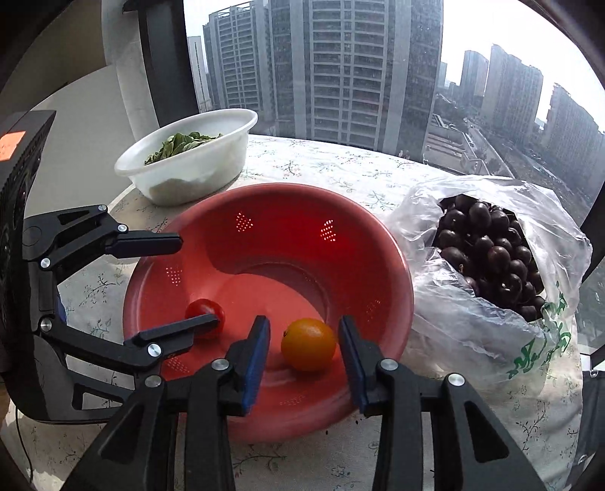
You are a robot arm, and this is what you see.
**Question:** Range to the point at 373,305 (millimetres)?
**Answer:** 141 millimetres.

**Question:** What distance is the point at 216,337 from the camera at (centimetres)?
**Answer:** 16.5 centimetres.

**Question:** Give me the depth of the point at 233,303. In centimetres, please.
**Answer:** 18.8 centimetres.

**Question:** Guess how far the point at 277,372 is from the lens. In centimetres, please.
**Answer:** 14.8 centimetres.

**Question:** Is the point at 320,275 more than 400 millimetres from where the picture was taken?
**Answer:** No.

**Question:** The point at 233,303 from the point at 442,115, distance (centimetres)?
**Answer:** 46.1 centimetres.

